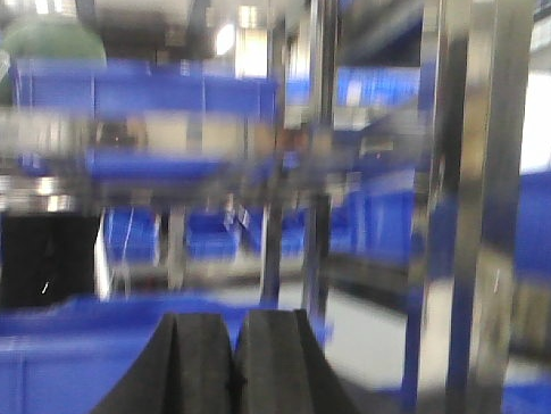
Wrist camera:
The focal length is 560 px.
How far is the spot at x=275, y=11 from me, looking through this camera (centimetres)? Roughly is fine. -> 115 cm
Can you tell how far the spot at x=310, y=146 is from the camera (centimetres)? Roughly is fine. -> 60 cm
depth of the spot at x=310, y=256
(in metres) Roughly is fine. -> 1.25 m
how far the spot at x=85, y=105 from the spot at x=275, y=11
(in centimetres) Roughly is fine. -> 45 cm
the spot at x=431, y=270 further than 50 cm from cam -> yes
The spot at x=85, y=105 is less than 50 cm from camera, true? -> no
